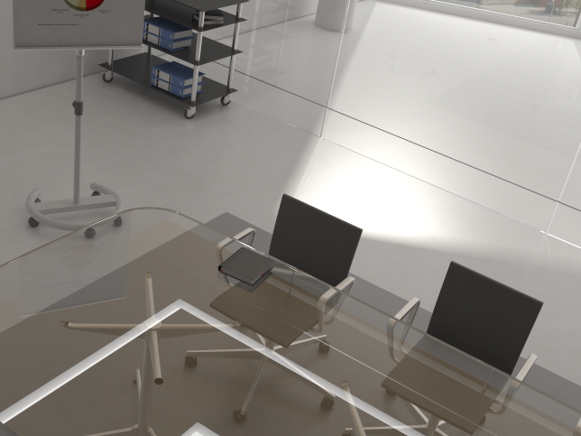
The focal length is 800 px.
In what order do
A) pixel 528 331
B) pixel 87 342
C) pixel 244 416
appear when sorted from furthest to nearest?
pixel 528 331, pixel 87 342, pixel 244 416

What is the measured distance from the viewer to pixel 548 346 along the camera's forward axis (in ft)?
14.4

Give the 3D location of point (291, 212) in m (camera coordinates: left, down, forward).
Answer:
(-0.01, -0.02, 3.68)

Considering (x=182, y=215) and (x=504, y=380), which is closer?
(x=504, y=380)

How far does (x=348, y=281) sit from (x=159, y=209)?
889 millimetres

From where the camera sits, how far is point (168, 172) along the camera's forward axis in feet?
17.7

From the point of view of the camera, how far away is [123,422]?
7.92ft

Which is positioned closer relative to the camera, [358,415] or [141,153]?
[358,415]

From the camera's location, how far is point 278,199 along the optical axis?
5.34 m

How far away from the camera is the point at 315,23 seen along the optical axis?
237 inches

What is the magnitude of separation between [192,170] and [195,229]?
6.88 ft

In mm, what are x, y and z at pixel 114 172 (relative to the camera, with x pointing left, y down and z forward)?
(1151, -292, 5278)

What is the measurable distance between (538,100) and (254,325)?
124 inches

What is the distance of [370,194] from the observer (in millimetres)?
5622

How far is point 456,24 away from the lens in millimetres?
5413

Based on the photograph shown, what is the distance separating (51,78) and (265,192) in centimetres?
212

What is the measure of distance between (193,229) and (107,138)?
8.16 feet

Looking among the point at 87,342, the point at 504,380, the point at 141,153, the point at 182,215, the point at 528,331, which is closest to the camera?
the point at 87,342

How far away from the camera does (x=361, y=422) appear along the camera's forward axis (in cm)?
258

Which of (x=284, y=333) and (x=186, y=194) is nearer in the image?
(x=284, y=333)

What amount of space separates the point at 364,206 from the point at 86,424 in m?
3.34

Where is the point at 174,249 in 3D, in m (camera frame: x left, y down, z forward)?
(0.47, 0.13, 3.29)

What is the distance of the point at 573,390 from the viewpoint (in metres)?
4.07
